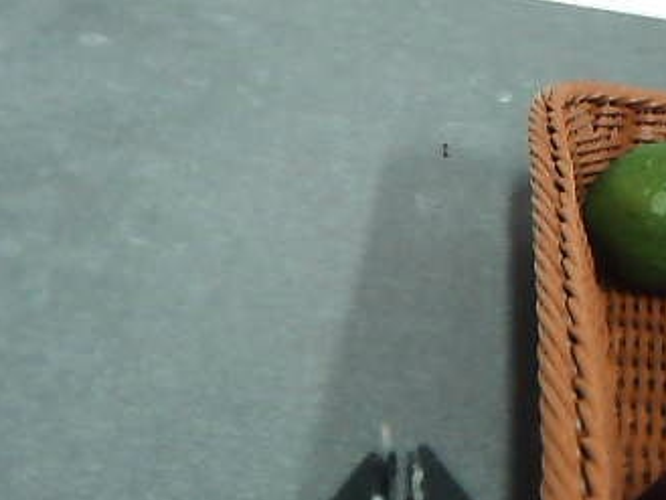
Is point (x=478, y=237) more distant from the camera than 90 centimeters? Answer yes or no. no
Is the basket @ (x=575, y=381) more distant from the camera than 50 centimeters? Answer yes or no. no
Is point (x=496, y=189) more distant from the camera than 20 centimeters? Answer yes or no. yes
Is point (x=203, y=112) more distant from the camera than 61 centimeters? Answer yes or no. no
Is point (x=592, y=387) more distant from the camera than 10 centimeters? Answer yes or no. yes
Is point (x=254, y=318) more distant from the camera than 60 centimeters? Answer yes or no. no
